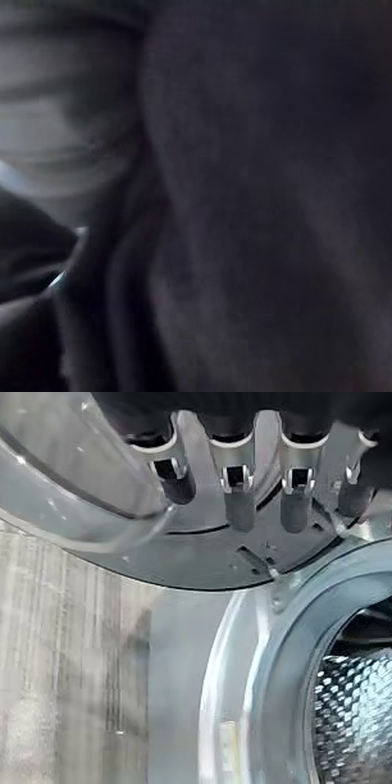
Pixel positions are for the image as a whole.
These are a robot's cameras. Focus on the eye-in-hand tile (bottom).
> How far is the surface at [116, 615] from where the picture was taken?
0.647 m.
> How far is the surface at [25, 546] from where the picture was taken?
0.622 m.
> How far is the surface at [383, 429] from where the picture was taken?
0.060 m.
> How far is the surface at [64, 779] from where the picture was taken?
0.554 m.
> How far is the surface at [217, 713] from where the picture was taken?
0.444 m.
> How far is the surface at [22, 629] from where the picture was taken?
0.587 m.
